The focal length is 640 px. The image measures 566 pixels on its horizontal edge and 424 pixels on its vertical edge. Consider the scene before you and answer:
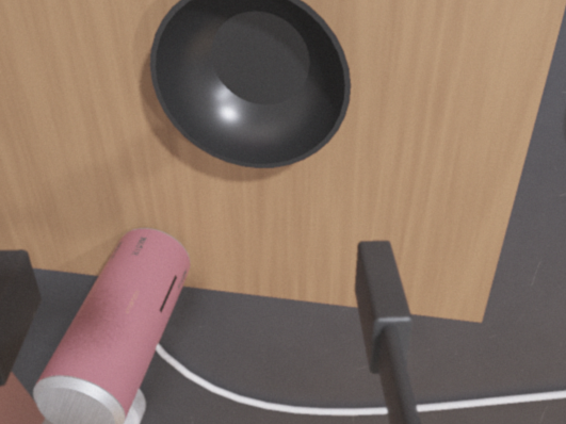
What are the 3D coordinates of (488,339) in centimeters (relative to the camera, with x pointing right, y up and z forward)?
(14.7, -9.1, 45.6)

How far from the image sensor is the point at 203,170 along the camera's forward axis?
0.408 m

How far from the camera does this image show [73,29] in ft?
1.190

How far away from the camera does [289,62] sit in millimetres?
346

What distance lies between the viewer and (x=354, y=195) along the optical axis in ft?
1.307

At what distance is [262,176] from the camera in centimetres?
40.2

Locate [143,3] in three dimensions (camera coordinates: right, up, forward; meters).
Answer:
(-0.075, 0.112, 0.345)

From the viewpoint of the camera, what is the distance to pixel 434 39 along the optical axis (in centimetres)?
32.8

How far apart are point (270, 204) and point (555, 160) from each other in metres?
0.173

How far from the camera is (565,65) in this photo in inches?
12.78

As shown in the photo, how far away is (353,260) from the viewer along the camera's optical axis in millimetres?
432

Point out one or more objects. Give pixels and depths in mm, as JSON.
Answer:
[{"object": "can", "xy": [114, 336], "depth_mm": 371}, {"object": "bowl", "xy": [251, 74], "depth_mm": 355}]

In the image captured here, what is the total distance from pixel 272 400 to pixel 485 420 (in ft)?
0.574
